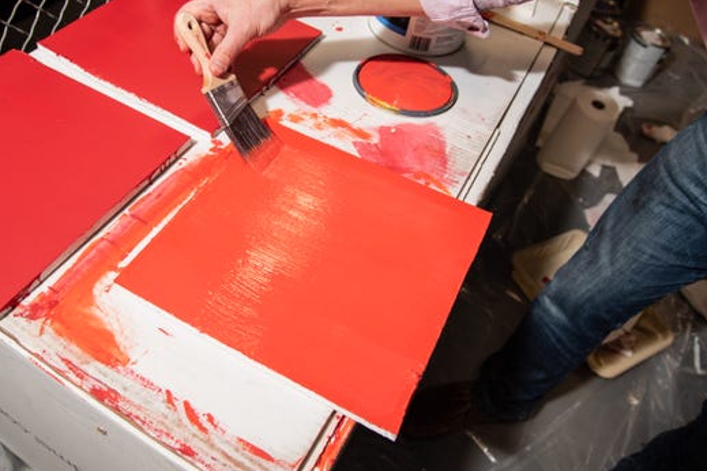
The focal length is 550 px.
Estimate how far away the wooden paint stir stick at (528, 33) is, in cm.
105.3
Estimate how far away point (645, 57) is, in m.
2.094
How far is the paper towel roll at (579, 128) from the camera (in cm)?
171.8
